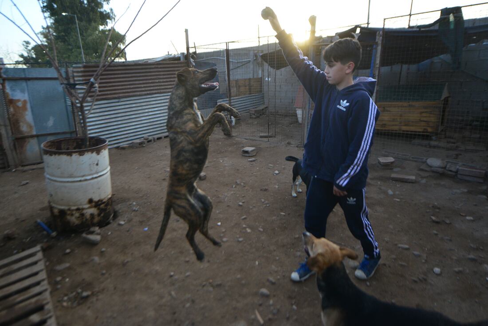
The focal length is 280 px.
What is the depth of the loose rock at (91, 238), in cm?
364.5
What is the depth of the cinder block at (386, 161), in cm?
623.0
